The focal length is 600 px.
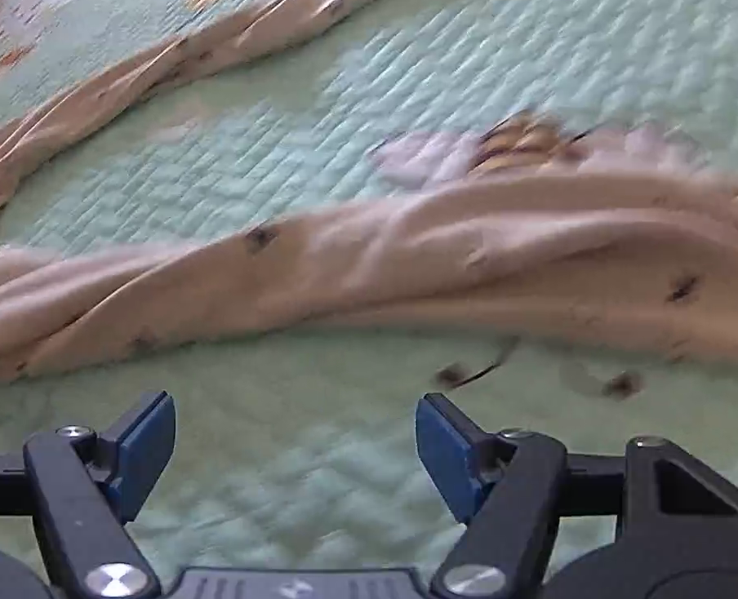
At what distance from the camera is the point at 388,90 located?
0.332 m

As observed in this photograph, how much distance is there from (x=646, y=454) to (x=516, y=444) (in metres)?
0.021

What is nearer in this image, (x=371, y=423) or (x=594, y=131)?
(x=371, y=423)

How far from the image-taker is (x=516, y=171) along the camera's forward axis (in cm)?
23.1

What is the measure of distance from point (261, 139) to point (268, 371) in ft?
0.535

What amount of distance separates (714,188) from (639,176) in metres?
0.032

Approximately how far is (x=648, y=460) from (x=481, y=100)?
0.250 metres

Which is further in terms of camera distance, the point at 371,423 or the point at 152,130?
the point at 152,130

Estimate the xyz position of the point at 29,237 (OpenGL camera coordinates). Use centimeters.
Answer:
(-22.8, 3.9, -36.7)

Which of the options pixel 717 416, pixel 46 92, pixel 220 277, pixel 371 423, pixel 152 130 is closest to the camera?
pixel 717 416

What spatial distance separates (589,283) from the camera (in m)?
0.212

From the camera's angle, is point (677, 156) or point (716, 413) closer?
point (716, 413)

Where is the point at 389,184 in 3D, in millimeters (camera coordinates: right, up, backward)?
(10, 53, -279)

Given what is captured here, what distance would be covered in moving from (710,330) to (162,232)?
26.8cm

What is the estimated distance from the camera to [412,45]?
0.356 metres

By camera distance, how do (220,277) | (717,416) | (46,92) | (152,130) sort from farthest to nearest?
1. (46,92)
2. (152,130)
3. (220,277)
4. (717,416)

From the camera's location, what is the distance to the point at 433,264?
21.9 cm

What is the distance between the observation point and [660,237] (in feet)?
0.683

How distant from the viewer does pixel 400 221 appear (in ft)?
0.766

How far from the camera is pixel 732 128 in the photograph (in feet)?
0.765

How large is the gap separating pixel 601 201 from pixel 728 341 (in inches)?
2.96

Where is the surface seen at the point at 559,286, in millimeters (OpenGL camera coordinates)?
(69, 4, -214)

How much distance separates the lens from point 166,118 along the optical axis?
15.89 inches
